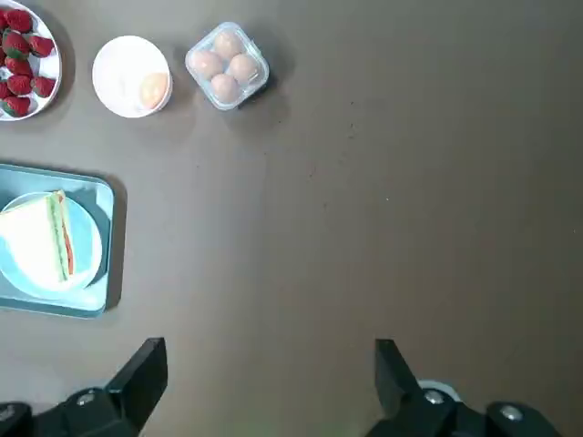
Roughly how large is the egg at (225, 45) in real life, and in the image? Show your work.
True size ≈ 3.7 cm
Edges: (217, 51), (238, 37)
Size in pixels = √((238 - 217)² + (51 - 37)²) = 25 px
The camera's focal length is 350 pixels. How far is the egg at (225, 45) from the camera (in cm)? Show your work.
Distance from the camera = focal length · true size / size in pixels = 350 · 3.7 / 25 = 51.8 cm
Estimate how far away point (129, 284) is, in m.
0.620
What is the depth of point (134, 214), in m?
0.602
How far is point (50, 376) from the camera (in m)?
0.648
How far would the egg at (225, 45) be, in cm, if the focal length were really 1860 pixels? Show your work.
Distance from the camera = focal length · true size / size in pixels = 1860 · 3.7 / 25 = 275.3 cm
